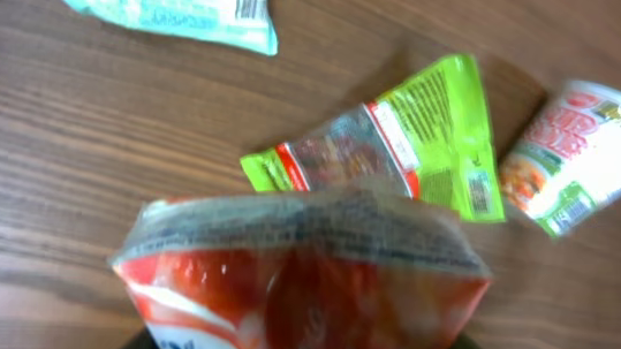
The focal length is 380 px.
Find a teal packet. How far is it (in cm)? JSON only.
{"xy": [204, 5], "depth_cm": 19.4}
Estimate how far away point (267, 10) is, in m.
0.24
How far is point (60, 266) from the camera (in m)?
0.24
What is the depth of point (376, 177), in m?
0.29
